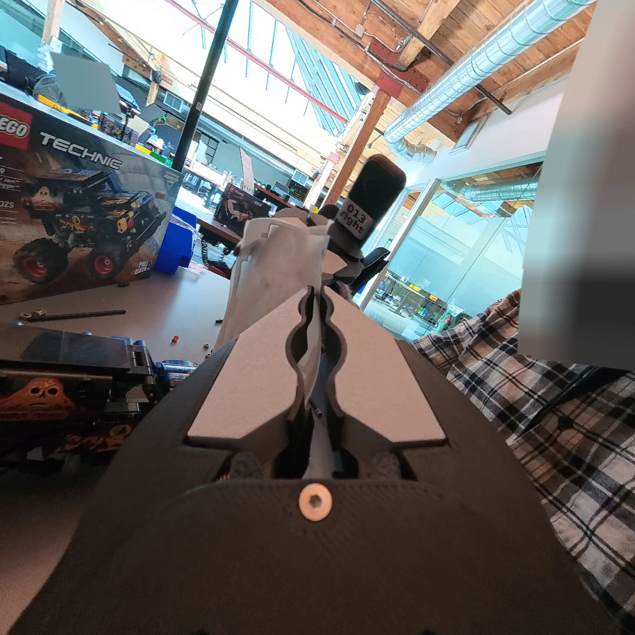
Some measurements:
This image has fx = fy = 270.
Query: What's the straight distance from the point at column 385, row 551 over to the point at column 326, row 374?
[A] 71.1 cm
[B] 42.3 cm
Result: [B] 42.3 cm
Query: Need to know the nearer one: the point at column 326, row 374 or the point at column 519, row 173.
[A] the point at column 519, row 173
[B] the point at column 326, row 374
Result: [B] the point at column 326, row 374
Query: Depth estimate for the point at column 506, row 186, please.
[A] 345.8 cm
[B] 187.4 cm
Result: [A] 345.8 cm
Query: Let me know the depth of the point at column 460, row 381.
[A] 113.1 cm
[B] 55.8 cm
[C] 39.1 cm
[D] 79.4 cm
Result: [C] 39.1 cm
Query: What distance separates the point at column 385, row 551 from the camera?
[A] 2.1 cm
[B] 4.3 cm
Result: [B] 4.3 cm
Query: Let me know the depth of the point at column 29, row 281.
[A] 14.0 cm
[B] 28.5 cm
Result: [B] 28.5 cm
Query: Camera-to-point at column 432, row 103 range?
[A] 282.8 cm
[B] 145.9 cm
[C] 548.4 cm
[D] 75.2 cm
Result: [A] 282.8 cm
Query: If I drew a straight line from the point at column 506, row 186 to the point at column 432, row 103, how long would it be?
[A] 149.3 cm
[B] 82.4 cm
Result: [A] 149.3 cm
